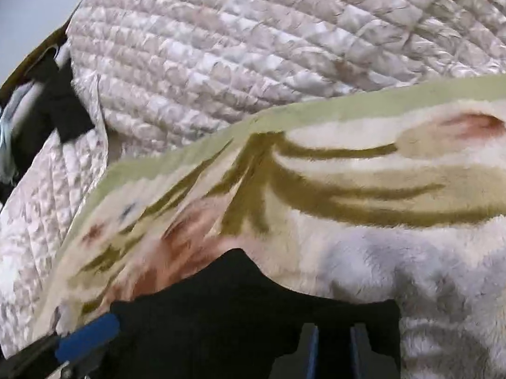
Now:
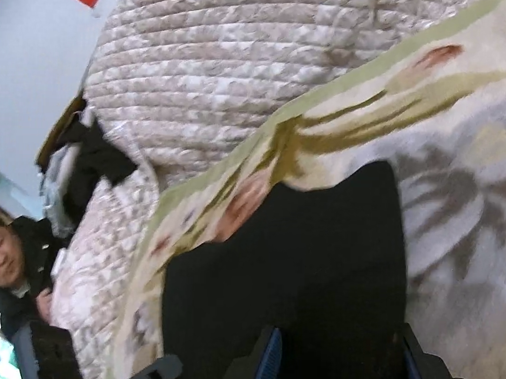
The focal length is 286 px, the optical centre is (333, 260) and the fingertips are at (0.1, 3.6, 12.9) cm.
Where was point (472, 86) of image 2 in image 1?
out of view
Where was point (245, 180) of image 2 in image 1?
[197, 201]
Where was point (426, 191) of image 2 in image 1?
[427, 351]
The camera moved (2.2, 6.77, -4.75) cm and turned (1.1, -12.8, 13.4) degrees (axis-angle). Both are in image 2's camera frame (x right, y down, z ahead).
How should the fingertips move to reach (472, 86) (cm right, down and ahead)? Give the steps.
In image 1: out of view, so can't triangulate
Estimated depth ≈ 16.4 cm
Right of the camera ≈ 10.3 cm
Down from the camera ≈ -12.9 cm
From the fingertips = (right, down, depth) - fingertips = (10.3, -12.9, 16.4) - (0.1, 3.6, 12.9) = (10.2, -16.5, 3.5) cm
Between the fingers? no
